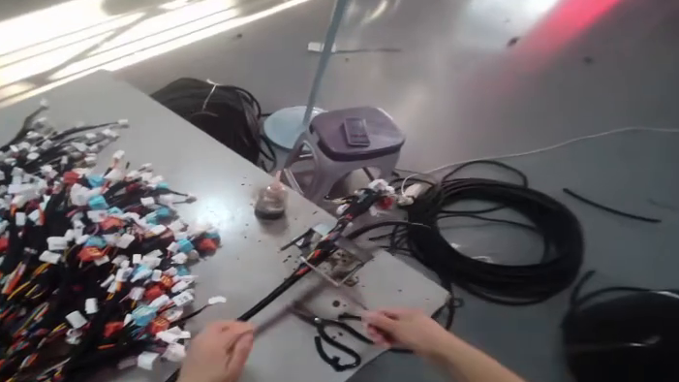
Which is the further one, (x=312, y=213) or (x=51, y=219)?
(x=312, y=213)

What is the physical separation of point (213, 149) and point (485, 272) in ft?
4.620

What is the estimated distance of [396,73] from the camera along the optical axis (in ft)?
8.338

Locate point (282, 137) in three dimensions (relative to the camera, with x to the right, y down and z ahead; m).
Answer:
(-0.303, -0.366, 1.721)

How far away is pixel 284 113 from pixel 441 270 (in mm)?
1241

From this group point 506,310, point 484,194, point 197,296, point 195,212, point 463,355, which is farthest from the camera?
point 484,194

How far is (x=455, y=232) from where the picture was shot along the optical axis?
1664 mm

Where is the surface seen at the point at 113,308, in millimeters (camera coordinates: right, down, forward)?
(-342, 234, 365)

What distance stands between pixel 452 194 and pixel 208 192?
133.9cm

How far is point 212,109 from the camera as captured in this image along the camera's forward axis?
5.282ft

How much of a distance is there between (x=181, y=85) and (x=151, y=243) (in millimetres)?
1612

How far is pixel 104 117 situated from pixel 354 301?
32.95 inches

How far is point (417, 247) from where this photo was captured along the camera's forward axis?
5.196 feet

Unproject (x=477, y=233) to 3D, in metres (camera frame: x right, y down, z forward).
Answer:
(0.593, 0.280, 1.710)

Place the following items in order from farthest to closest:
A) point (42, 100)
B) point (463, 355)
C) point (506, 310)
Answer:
point (506, 310)
point (42, 100)
point (463, 355)

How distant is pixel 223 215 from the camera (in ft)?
2.056

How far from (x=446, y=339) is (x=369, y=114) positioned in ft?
3.544

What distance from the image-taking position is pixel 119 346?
0.338 metres

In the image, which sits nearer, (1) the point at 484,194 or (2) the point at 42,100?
(2) the point at 42,100

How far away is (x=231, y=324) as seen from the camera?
0.348 m

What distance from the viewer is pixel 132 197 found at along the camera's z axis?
535 millimetres

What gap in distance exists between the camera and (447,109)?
2525mm

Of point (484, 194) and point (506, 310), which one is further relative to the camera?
point (484, 194)
